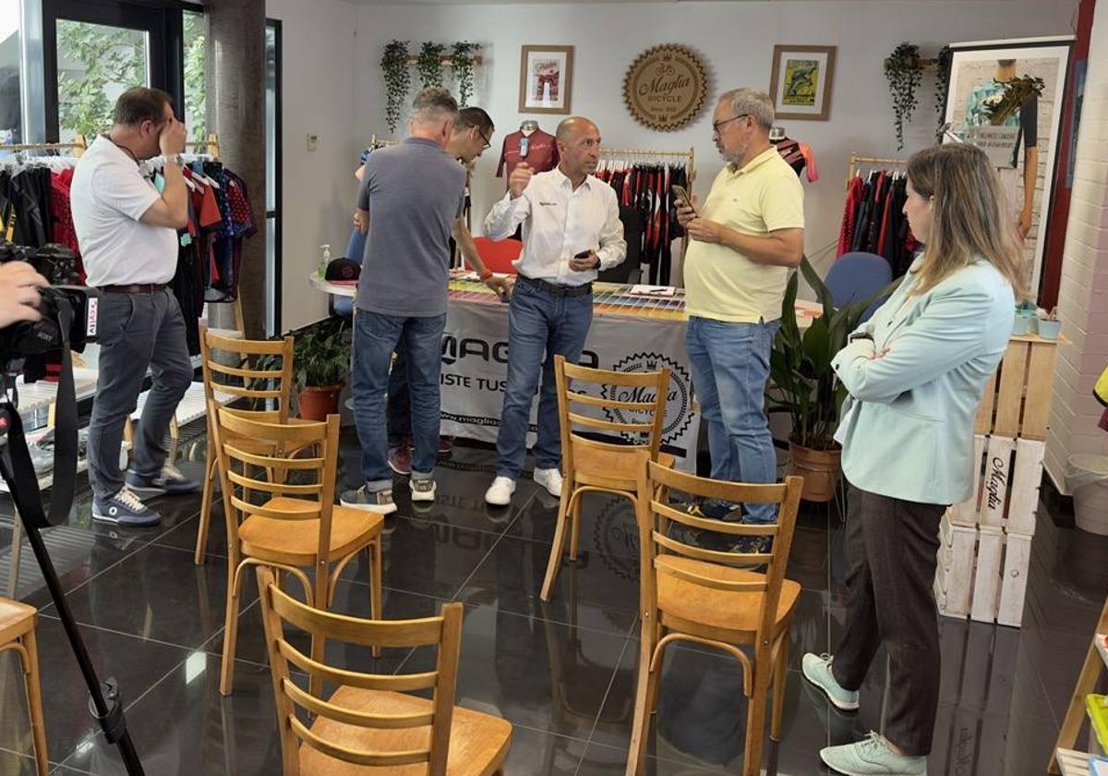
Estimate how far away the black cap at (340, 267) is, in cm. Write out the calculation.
Edges: (325, 269), (360, 269)
Physical span: about 17.1 cm
Apparent span = 360 - 325 = 35 px
Focal length: about 1030 px
Distance = focal length * physical span / apparent span = 1030 * 17.1 / 35 = 503.2 cm
